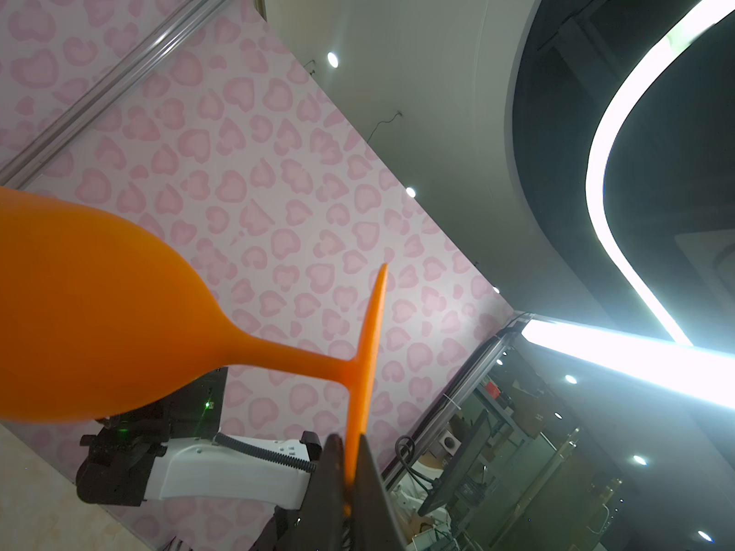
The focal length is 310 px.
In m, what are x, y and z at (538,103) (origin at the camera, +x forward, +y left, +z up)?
(2.021, -1.057, 1.008)

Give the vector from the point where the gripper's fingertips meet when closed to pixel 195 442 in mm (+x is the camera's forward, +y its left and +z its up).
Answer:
(247, 191, -129)

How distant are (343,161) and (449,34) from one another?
142.0 cm

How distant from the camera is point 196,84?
2.181ft

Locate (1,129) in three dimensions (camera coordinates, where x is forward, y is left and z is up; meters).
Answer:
(0.504, 0.662, 0.248)

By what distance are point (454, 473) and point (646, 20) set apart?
205.0cm

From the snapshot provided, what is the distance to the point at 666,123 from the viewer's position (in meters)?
1.582

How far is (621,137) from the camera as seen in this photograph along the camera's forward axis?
63.31 inches

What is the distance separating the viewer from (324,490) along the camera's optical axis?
7.0cm

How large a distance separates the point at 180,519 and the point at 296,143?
858 millimetres

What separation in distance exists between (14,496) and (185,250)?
0.487 m

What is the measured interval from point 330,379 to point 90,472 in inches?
14.34

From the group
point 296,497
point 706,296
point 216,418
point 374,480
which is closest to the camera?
point 374,480

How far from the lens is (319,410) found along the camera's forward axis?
757 millimetres

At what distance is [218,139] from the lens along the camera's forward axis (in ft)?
2.240

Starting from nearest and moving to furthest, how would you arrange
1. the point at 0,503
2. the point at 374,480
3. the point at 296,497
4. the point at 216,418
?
1. the point at 374,480
2. the point at 216,418
3. the point at 296,497
4. the point at 0,503

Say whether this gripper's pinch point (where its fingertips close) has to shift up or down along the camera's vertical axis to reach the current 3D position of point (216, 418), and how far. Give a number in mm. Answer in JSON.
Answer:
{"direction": "down", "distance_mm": 97}

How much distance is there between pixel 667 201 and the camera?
5.788 ft

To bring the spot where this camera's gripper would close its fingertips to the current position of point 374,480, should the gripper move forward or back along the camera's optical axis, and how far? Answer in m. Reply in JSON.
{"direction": "back", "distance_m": 0.021}

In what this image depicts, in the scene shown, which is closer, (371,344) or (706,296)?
(371,344)

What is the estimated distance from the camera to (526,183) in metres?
2.227

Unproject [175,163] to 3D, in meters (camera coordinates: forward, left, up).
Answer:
(0.661, 0.434, 0.236)

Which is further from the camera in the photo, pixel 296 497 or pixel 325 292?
pixel 325 292

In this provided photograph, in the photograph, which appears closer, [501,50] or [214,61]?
[214,61]

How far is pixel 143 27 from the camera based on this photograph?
0.588m

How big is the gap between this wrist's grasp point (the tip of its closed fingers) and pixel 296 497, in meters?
0.349

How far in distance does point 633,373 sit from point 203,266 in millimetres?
838
